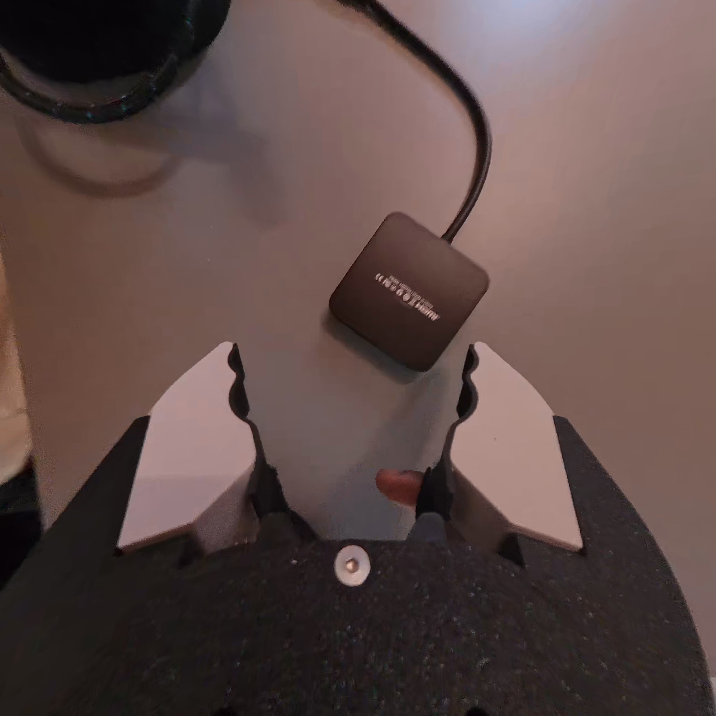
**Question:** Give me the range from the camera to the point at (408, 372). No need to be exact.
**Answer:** About 0.16 meters.

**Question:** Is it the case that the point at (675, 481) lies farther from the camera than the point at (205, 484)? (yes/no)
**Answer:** Yes.

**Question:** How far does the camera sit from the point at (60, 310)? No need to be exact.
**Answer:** The depth is 0.16 meters.

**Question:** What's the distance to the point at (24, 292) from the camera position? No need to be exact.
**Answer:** Somewhere near 0.16 meters.

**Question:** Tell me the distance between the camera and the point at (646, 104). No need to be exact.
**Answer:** About 0.16 meters.

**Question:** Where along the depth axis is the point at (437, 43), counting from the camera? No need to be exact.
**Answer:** I'd say 0.16 meters.

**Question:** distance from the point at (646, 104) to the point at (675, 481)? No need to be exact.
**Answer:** Around 0.20 meters, point to point.

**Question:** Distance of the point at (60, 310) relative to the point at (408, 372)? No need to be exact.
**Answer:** Roughly 0.19 meters in a straight line.

